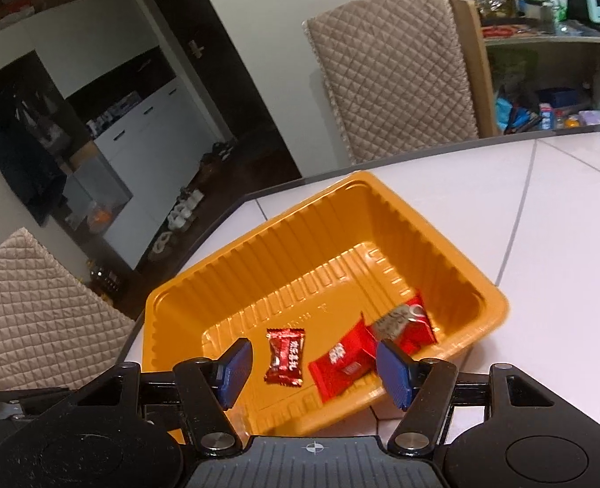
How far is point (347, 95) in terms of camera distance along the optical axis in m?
0.93

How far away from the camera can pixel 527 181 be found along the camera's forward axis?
0.32 meters

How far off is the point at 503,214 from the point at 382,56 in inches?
29.16

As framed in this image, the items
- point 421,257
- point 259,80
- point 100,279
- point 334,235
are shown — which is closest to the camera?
point 421,257

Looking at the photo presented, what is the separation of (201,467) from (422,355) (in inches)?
6.13

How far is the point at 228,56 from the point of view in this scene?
2507 millimetres

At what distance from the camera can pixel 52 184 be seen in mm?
1576

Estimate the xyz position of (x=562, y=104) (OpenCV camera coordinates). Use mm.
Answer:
(858, -485, 767)

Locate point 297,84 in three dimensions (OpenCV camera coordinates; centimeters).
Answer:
(-1.7, -61.8, 118.0)

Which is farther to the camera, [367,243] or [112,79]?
[112,79]

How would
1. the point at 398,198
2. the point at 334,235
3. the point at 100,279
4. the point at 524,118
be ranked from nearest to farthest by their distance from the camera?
the point at 398,198 → the point at 334,235 → the point at 524,118 → the point at 100,279

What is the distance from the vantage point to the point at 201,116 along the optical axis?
2816 millimetres

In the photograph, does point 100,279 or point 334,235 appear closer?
point 334,235

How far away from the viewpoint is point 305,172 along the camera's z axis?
1484 mm

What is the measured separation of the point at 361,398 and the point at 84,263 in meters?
2.35

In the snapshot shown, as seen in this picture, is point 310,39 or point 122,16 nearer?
point 310,39

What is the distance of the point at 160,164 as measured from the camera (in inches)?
91.58

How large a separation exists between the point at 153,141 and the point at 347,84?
73.92 inches

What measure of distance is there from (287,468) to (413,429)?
2.8 centimetres

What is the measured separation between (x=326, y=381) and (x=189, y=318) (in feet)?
0.59

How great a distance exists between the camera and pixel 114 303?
6.522 feet

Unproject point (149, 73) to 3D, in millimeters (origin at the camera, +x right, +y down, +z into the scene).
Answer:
(-1280, -1455, 2329)

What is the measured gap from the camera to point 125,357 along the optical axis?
15.30 inches
